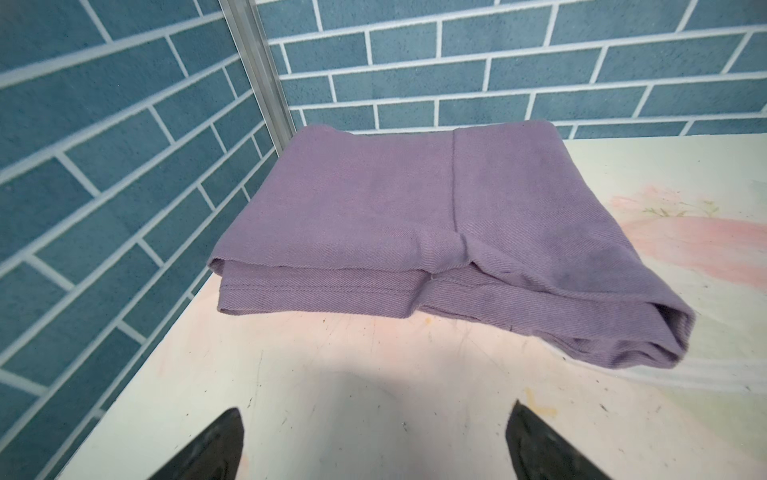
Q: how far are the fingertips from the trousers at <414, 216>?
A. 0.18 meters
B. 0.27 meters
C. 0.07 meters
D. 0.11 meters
A. 0.18 meters
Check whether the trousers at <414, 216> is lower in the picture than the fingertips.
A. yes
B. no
B. no
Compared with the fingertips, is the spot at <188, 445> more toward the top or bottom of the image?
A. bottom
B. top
A. bottom
